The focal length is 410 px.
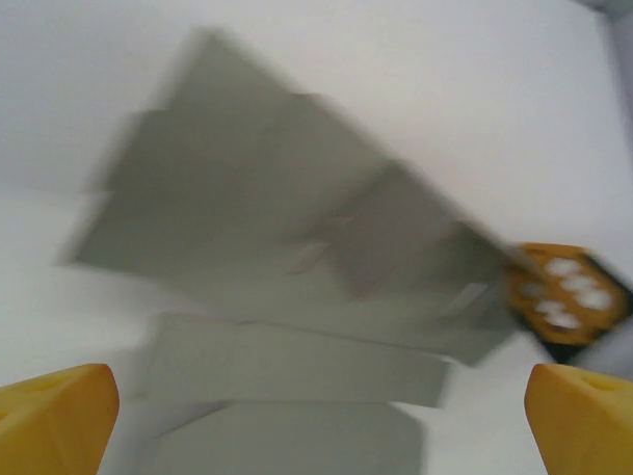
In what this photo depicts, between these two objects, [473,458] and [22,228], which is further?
[473,458]

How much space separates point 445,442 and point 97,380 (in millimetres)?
296

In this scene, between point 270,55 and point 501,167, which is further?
point 501,167

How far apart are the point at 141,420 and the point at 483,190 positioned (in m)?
0.340

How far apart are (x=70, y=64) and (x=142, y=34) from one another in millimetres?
48

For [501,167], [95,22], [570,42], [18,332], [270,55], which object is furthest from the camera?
[570,42]

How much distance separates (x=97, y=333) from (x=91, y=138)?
10.4 centimetres

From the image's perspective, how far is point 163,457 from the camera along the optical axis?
0.697 feet

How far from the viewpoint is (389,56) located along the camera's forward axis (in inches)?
13.99

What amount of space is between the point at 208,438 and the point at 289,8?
300 millimetres

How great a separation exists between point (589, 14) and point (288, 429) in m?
0.720

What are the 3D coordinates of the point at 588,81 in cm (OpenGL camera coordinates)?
(38.1, 21.8, -55.9)

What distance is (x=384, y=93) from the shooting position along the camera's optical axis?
13.55 inches

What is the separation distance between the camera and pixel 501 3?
1.553ft

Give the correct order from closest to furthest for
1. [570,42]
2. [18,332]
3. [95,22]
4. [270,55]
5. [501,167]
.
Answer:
[18,332], [95,22], [270,55], [501,167], [570,42]

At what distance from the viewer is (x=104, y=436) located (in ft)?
0.295

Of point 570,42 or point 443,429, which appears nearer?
point 443,429

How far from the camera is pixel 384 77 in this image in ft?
1.140

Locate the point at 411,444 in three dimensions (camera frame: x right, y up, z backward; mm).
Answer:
(69, -150, -295)

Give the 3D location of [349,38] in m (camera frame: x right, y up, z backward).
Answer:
(0.028, 0.165, -0.335)

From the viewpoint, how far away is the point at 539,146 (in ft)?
1.510

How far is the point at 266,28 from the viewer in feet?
0.964

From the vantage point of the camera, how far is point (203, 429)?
225 millimetres
